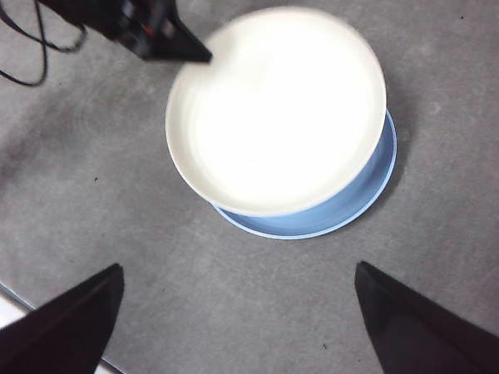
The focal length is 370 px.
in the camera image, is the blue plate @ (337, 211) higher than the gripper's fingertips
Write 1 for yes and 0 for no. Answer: 1
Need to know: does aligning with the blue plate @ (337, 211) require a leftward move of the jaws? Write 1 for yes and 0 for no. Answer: 0
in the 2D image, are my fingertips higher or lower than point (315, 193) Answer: lower
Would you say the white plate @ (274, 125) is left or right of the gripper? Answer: right
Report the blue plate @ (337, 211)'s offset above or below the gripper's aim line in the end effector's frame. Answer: down by 79 mm
